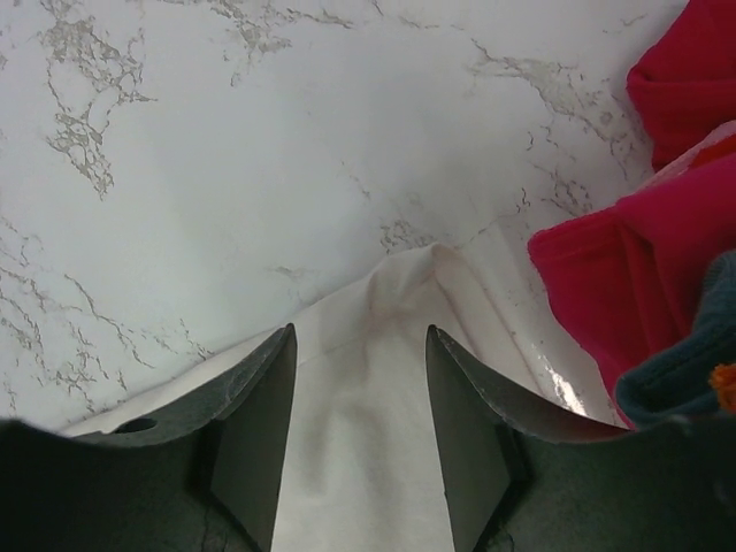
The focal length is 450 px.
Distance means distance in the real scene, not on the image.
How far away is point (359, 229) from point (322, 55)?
78 millimetres

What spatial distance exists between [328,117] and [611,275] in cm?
12.9

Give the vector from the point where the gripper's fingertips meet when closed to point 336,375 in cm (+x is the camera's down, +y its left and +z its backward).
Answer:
(2.2, 1.1, -4.7)

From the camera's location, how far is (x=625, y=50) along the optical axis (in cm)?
16.6

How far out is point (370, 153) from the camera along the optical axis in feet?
0.625

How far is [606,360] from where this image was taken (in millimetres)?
131

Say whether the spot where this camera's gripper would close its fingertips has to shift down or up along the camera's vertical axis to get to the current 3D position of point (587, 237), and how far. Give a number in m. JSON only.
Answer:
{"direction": "up", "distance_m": 0.032}

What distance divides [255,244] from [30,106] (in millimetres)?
151

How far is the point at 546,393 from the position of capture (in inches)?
6.91

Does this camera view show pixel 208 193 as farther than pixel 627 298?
Yes

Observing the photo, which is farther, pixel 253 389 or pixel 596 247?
pixel 596 247

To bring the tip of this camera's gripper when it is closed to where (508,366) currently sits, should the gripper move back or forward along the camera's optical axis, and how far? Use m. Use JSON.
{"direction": "forward", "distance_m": 0.029}

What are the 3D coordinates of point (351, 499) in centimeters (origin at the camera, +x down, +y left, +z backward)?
(9.7, 0.6, -19.6)

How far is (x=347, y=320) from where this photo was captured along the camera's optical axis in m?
0.191

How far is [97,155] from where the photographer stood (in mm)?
225

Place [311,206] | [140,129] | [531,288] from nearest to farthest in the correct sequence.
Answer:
[531,288]
[311,206]
[140,129]

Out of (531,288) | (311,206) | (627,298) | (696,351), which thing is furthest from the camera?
(311,206)

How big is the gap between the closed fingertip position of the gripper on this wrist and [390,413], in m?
0.057

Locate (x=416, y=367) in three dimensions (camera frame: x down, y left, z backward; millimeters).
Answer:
(38, -21, -187)

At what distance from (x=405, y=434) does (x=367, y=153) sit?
12.0 cm

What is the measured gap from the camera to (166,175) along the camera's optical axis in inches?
8.48

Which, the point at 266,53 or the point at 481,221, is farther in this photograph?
the point at 266,53

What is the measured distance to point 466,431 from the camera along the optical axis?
9.3 cm

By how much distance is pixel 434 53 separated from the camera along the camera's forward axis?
0.601 ft

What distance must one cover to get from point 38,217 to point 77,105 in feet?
0.205

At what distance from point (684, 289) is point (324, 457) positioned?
15.2 centimetres

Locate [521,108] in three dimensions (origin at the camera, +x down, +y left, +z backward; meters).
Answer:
(-0.066, -0.061, -0.175)
